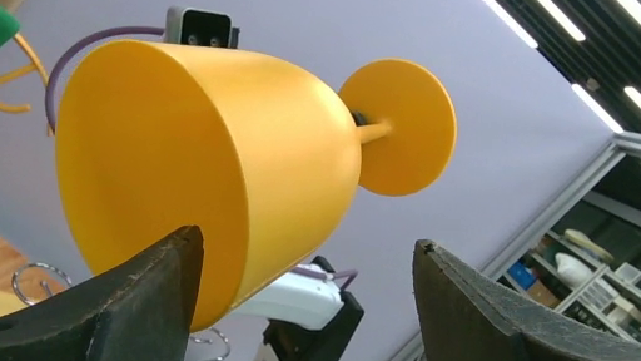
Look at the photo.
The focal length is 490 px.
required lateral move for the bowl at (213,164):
left
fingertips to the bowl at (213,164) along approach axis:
15 millimetres
